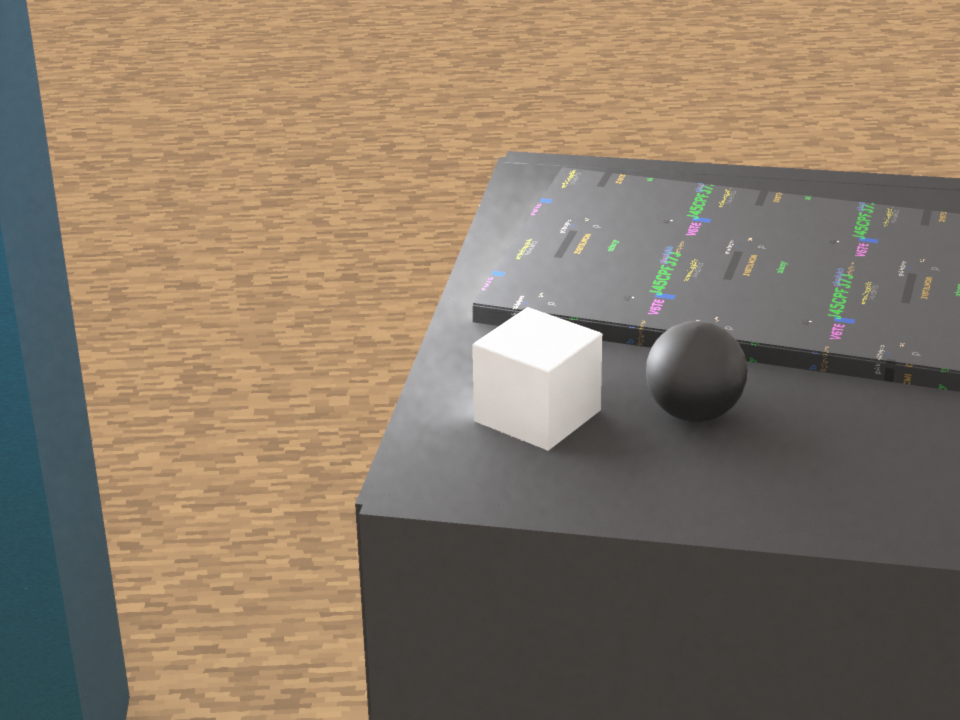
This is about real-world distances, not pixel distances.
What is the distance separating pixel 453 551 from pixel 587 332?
4.44 inches

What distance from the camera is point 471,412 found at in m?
0.796

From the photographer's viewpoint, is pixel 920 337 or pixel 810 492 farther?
pixel 920 337

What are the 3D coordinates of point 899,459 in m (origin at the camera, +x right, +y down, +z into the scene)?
(0.173, 0.041, 0.759)

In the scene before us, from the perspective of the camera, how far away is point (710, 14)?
5.000m

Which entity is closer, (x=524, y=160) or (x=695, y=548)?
(x=695, y=548)

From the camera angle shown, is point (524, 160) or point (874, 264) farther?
point (524, 160)

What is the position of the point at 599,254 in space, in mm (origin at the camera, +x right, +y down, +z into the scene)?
(58, -52, 900)

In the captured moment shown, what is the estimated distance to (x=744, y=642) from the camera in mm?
729

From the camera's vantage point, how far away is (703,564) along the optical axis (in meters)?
0.714

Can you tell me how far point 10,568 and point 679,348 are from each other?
1.541 meters

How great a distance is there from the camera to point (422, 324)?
11.668 ft

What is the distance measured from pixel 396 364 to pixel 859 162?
133.3cm

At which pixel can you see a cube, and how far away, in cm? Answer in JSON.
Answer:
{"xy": [537, 378], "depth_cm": 75.4}

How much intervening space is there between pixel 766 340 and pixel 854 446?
7.8cm

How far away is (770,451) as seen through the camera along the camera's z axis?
76.6cm

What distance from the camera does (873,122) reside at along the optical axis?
4355mm

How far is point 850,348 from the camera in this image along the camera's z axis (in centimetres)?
81.8
